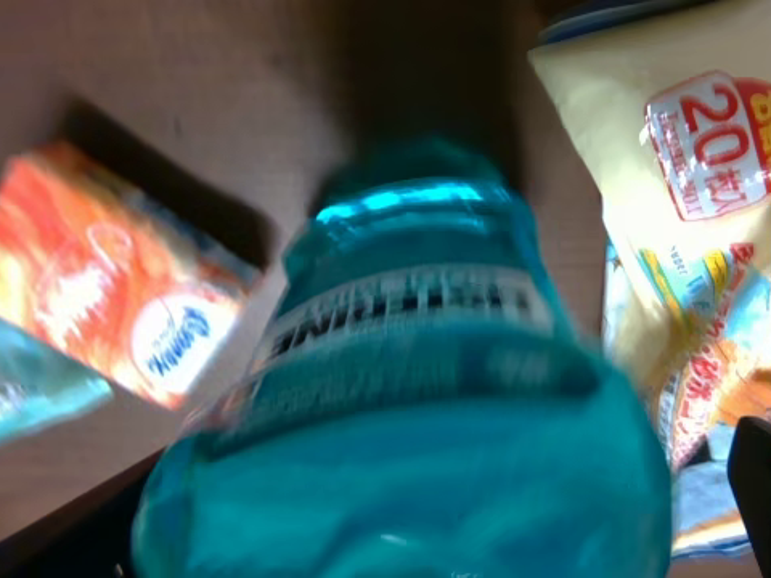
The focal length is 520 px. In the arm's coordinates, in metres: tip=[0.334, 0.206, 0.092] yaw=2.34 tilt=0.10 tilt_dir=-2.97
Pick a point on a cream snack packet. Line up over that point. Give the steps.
Cream snack packet: pixel (755, 109)
Spot straight below the gripper: (438, 285)
Gap right in the picture ≈ 0.073 m
Gap up in the picture ≈ 0.063 m
Picture right, in the arm's axes = (cos(yaw), sin(yaw)) = (cos(2.34), sin(2.34)) = (-0.696, 0.718)
Picture up, in the arm's axes = (-sin(yaw), cos(yaw)) = (-0.718, -0.696)
Move = gap right × picture right + gap up × picture up = 0.073 × (-0.696, 0.718) + 0.063 × (-0.718, -0.696) = (-0.096, 0.009) m
Target = tip + move = (0.334, 0.206) + (-0.096, 0.009) = (0.238, 0.215) m
Length of the move = √((-0.096)² + 0.009²) = 0.096 m
Lined up before the move (within 0.02 m)? 0.096 ≥ 0.02, so no
